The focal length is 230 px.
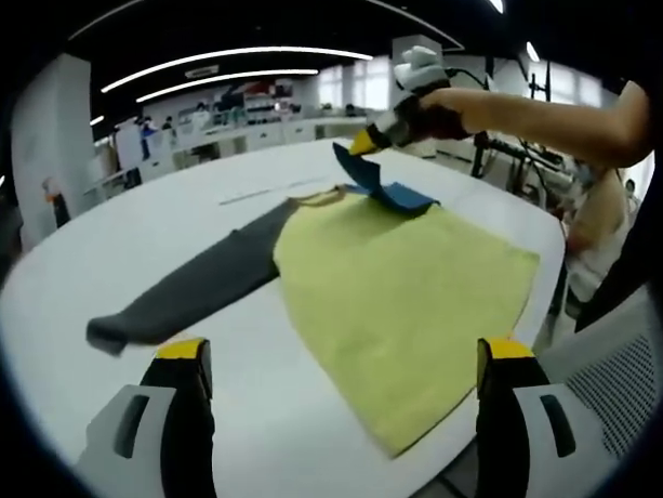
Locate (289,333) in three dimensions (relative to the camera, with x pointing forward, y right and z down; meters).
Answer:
(0.209, -0.041, 0.082)

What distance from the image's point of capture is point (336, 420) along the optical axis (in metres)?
0.139

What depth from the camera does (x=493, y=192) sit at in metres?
0.535

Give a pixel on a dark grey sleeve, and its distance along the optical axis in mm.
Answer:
(193,288), 255 mm

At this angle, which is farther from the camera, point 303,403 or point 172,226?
point 172,226

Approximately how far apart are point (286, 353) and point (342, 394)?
0.207ft

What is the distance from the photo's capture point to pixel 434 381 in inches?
6.23

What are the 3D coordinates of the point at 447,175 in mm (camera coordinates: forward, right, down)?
(627, 360, -228)

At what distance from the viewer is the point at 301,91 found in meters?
5.433

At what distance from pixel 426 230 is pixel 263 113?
6.317 meters

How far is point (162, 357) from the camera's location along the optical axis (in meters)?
0.073

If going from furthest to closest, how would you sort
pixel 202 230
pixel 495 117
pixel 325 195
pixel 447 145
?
pixel 447 145 → pixel 325 195 → pixel 202 230 → pixel 495 117

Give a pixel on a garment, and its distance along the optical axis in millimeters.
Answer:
(409, 304), 232 millimeters

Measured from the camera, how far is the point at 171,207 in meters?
0.484

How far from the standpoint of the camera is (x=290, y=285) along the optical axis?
261 mm

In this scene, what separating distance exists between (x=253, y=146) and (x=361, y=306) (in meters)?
2.355

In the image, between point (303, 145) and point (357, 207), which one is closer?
point (357, 207)

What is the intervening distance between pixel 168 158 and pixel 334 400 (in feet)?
7.885

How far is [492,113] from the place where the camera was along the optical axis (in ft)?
0.618

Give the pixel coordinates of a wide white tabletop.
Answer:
[312,445]
